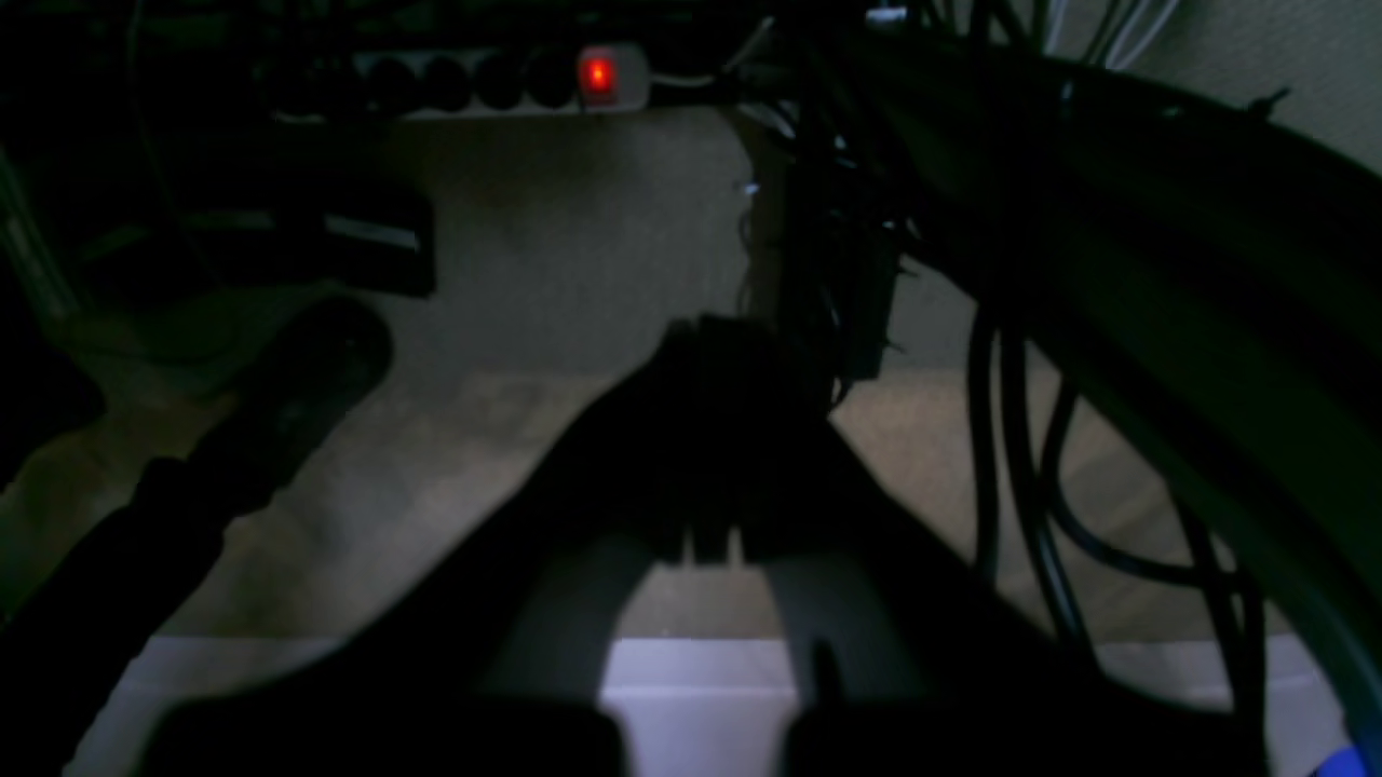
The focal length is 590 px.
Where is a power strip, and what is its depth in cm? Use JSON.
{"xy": [507, 80], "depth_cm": 46.8}
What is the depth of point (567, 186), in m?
0.627
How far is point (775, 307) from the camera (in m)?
0.714
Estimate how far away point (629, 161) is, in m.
0.613
